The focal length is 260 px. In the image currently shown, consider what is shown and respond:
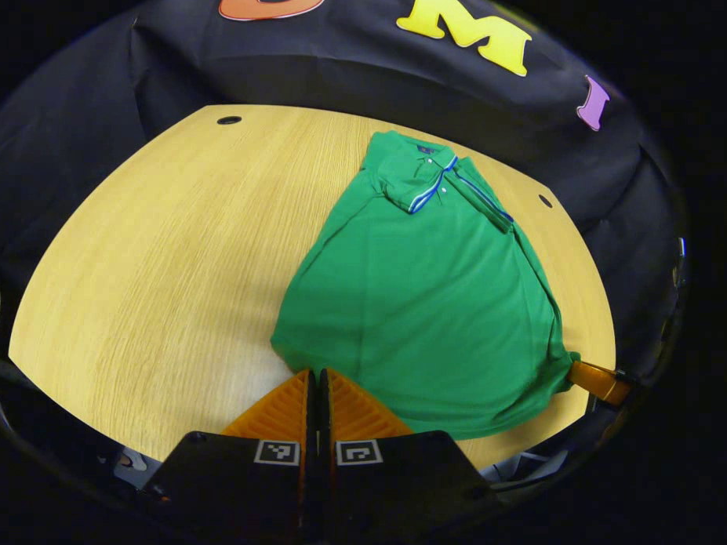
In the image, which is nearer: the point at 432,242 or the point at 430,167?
the point at 432,242

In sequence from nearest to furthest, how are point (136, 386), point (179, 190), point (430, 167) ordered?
point (136, 386) < point (179, 190) < point (430, 167)

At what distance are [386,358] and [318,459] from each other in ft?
0.483

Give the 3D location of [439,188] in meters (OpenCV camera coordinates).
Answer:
(0.127, -0.151, 0.372)

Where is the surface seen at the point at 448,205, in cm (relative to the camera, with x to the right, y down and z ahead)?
(13.2, -11.3, 35.5)

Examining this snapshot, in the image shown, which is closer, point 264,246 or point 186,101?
point 264,246

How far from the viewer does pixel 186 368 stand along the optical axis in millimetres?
155

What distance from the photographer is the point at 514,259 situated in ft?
1.093

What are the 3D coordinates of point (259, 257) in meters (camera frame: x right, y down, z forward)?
(-0.102, -0.017, 0.233)

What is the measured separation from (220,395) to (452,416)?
0.208 metres

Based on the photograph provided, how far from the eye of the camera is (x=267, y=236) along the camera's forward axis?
0.249 meters

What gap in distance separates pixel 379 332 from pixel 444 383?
0.086m

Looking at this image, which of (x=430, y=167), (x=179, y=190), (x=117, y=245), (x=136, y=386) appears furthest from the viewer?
(x=430, y=167)

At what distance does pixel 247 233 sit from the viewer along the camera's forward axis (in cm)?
24.4

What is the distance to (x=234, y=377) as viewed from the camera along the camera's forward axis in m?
0.166

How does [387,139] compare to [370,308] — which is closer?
[370,308]

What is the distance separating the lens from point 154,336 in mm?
158

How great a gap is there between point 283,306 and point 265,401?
0.117 m

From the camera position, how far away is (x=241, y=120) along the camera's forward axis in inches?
15.57

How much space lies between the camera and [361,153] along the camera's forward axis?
39.2 cm

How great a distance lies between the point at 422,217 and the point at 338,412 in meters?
0.286

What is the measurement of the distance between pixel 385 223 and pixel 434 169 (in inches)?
8.06

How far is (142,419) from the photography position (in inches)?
4.40
